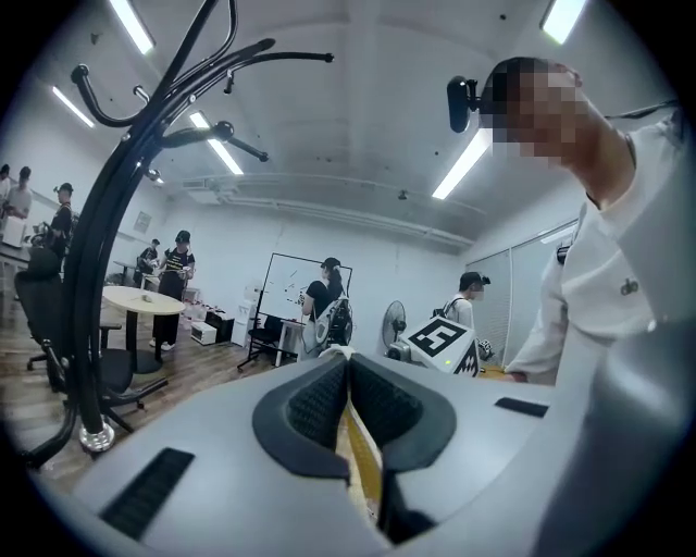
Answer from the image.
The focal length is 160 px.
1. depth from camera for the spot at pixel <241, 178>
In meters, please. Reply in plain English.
2.93 meters.
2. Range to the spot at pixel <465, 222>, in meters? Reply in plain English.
The depth is 3.10 meters.
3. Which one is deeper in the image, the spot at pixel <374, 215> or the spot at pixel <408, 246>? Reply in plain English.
The spot at pixel <408, 246> is further away.
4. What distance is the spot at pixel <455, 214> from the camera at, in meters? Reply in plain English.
Depth: 3.04 meters.
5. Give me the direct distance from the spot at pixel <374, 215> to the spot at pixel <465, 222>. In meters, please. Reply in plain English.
Just about 2.19 meters.
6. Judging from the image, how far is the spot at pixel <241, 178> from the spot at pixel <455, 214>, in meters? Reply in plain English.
The distance is about 4.67 meters.
